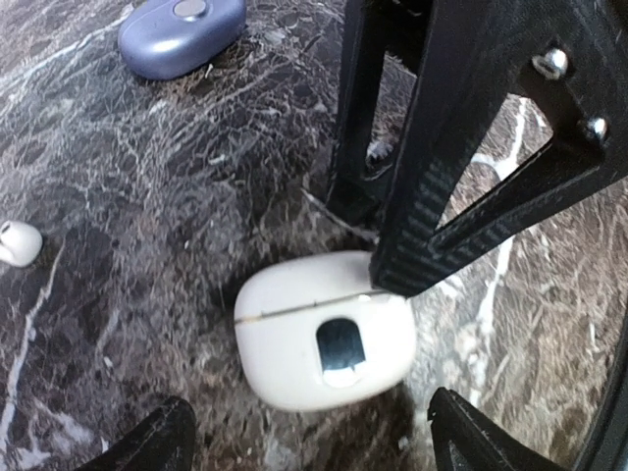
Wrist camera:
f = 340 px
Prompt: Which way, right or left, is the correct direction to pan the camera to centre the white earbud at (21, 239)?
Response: left

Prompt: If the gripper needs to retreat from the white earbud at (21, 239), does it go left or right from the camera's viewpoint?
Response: right

